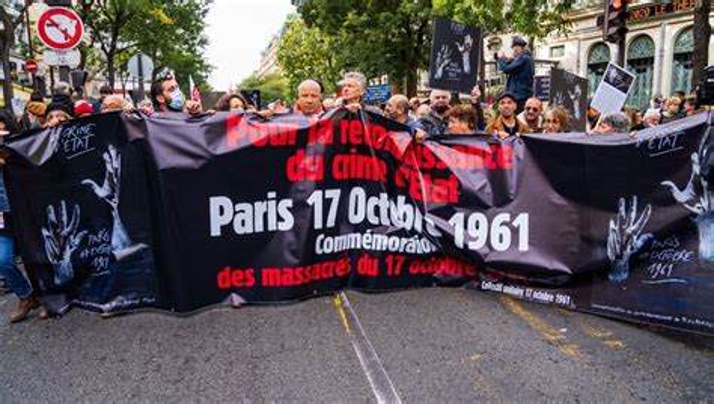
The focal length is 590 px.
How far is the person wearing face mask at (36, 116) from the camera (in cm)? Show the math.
Edge pixels: (35, 100), (35, 128)
Physical span ≈ 33.8 cm
Span in pixels = 128 - 100 = 28 px
Depth = focal length · physical span / span in pixels = 590 · 33.8 / 28 = 712.2 cm
